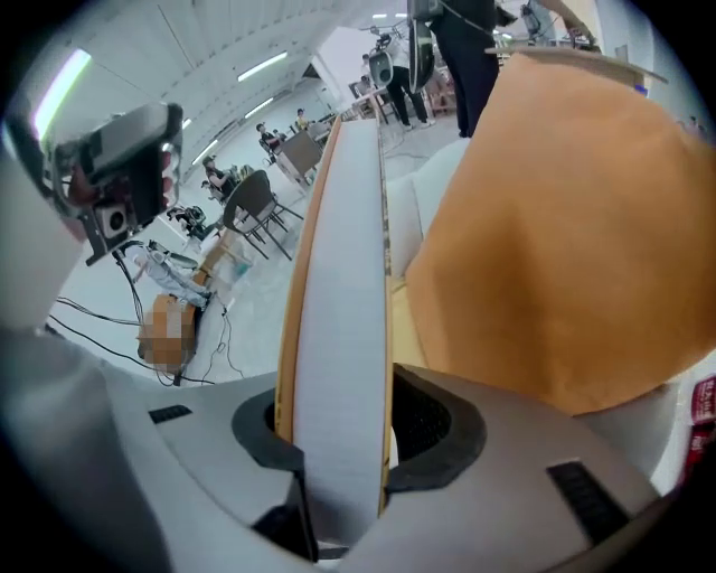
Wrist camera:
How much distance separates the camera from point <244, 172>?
Looks like 1.515 metres.
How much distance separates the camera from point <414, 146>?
Looks like 1.559 metres.
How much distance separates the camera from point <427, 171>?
Looks like 0.366 metres.
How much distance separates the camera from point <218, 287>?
Looks like 2.111 metres.
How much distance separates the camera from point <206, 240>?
Looks like 1.397 metres.
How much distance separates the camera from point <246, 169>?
Looks like 1.476 metres.
